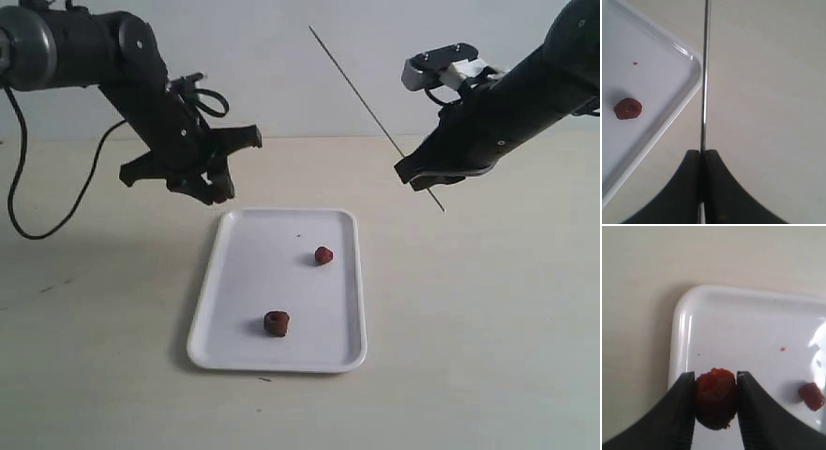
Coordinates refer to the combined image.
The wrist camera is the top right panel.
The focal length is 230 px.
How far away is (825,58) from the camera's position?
27.0 centimetres

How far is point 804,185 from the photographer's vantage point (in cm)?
24.3

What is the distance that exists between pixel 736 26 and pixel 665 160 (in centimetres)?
17.9

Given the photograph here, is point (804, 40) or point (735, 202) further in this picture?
point (804, 40)

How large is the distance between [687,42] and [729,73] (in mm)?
64

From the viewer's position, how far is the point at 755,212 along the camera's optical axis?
0.07 meters

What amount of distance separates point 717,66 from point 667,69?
59 mm

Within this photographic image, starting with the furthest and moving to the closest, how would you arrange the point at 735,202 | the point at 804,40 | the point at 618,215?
the point at 804,40 > the point at 618,215 > the point at 735,202

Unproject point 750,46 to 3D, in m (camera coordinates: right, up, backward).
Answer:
(0.043, 0.079, -0.274)

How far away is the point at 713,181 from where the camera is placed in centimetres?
8.7

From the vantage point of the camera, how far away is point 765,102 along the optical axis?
261mm

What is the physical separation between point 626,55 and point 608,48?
2.5 centimetres

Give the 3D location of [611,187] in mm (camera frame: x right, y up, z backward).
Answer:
(-108, -80, -243)

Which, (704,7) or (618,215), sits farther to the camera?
(704,7)

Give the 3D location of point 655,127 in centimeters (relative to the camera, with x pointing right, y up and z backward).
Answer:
(-6.5, -1.7, -25.5)

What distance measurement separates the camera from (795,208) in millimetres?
239

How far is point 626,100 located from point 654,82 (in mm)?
41

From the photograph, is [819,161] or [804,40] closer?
[819,161]

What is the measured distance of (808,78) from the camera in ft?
0.87

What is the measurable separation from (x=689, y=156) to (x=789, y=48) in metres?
0.22

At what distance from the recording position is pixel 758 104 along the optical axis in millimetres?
260

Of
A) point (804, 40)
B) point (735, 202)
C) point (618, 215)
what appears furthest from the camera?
point (804, 40)

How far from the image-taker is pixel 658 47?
27.4 centimetres
